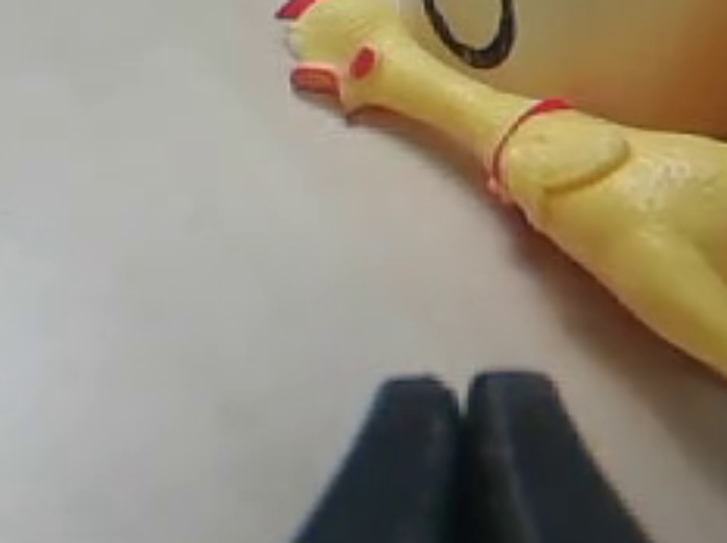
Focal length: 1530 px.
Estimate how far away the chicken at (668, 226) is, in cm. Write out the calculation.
Physical size ≈ 7.1 cm
Endpoints: (618, 298), (726, 145)
Apparent size = √((726 − 618)² + (298 − 145)²) = 187 px
Depth = focal length × physical size ÷ apparent size = 1530 × 7.1 ÷ 187 = 58.1 cm
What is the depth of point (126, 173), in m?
0.627
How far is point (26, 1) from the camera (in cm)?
71.6
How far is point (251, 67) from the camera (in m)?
0.705
